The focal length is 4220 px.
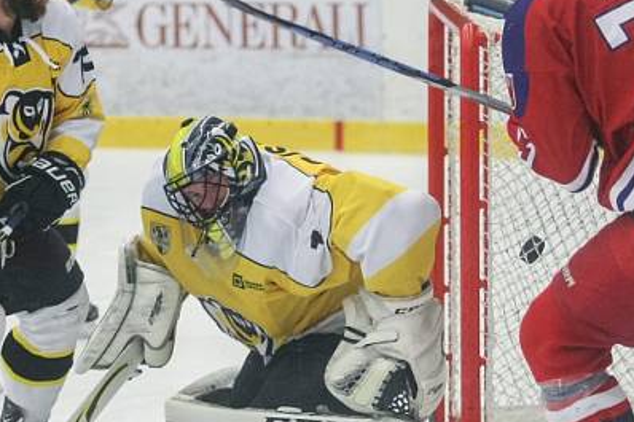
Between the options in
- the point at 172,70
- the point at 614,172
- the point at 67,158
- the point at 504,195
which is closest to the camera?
the point at 614,172

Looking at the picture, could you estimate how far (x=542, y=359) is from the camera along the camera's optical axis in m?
6.23

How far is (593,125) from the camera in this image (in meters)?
6.23

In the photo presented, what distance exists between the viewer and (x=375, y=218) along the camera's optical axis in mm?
6867

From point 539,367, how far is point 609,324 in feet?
0.55

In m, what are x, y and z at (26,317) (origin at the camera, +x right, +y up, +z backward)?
(-0.50, -0.18, -7.30)

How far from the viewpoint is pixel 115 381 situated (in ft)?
24.2

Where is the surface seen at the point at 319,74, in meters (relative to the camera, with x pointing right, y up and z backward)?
(0.01, 0.49, -14.95)

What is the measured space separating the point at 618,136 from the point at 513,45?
0.22 m

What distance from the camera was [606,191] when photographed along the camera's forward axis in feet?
20.6

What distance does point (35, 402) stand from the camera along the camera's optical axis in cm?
748

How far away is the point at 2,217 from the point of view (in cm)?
719

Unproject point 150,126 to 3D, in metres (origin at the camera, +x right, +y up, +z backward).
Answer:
(-0.60, 0.31, -15.25)

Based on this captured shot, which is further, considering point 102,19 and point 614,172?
point 102,19

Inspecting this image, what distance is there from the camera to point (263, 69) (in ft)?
49.3

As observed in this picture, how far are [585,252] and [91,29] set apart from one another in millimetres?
9199

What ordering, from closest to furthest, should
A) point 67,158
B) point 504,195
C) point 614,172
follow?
point 614,172
point 67,158
point 504,195

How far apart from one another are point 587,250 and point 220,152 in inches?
33.3

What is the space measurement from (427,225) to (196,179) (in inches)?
15.2

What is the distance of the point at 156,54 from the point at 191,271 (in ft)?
26.3

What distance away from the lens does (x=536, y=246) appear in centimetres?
675

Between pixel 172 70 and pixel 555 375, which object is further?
pixel 172 70

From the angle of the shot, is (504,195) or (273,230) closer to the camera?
(273,230)
